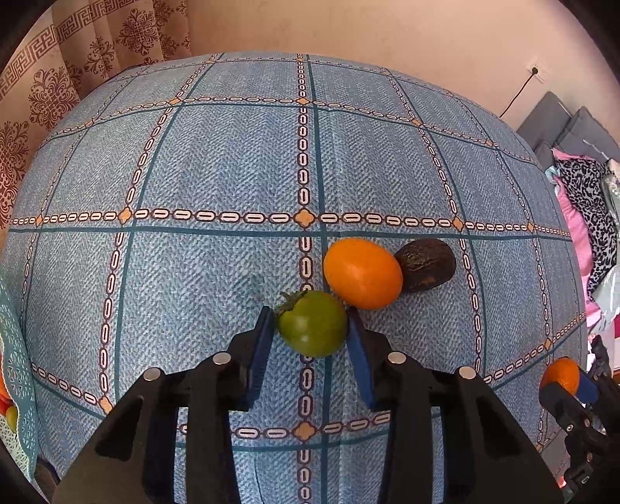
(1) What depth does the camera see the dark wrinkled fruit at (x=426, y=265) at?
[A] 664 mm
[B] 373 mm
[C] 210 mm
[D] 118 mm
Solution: [D] 118 mm
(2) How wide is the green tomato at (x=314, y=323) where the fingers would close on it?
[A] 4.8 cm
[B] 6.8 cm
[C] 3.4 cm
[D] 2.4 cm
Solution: [C] 3.4 cm
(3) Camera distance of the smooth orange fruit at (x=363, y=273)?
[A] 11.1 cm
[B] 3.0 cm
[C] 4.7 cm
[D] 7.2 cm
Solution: [A] 11.1 cm
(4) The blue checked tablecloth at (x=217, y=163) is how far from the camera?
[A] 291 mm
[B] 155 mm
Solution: [B] 155 mm
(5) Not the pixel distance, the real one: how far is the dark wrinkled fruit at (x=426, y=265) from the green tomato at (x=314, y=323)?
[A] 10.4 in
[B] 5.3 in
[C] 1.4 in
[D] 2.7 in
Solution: [D] 2.7 in
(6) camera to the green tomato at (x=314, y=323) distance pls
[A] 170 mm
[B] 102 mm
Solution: [B] 102 mm
